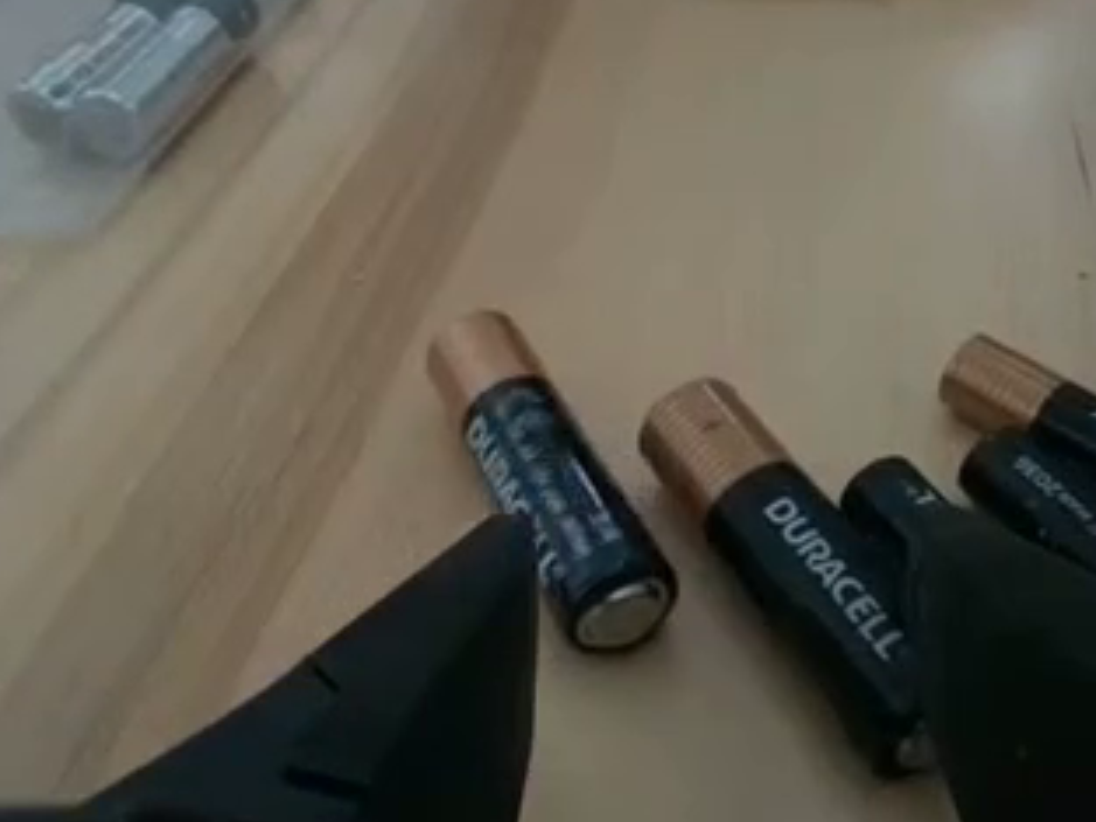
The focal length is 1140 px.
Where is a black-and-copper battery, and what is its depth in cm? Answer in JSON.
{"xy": [607, 575], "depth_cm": 12.3}
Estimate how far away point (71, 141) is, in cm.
21.0
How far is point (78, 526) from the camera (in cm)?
14.7
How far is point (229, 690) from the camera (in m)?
0.127
